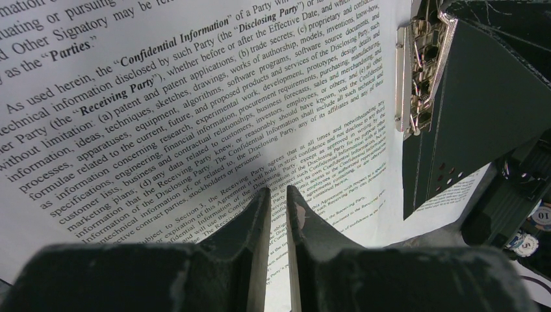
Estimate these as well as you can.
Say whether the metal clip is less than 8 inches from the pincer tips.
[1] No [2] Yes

2

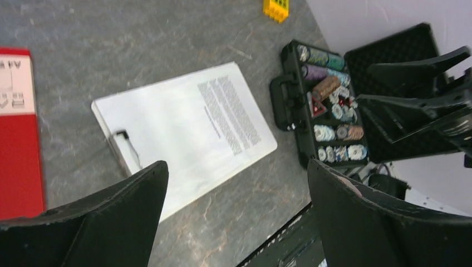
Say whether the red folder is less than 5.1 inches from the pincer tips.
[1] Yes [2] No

2

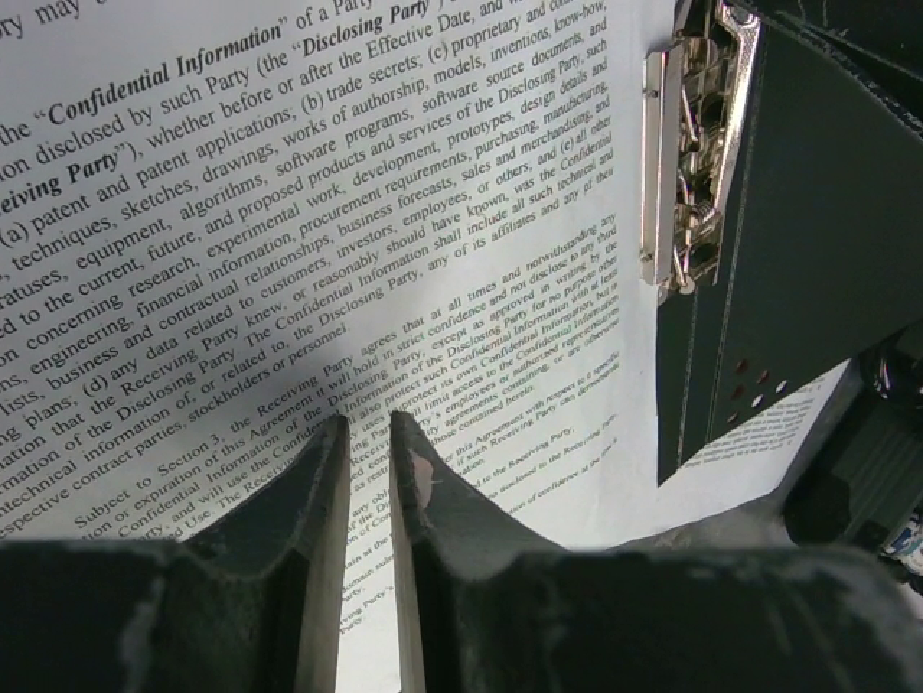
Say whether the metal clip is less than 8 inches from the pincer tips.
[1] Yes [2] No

1

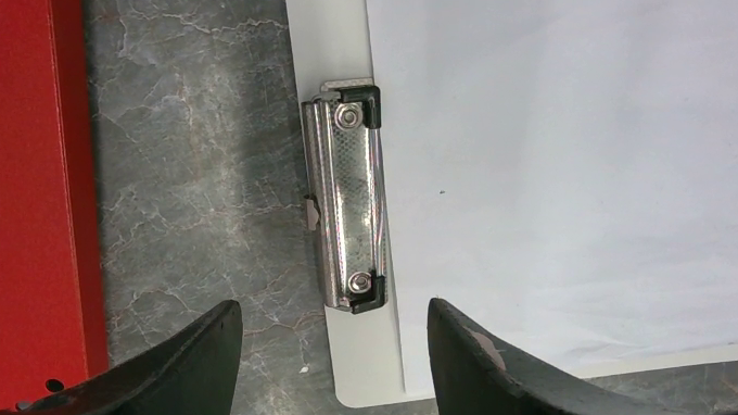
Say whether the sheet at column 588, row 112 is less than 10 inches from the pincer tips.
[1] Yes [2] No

1

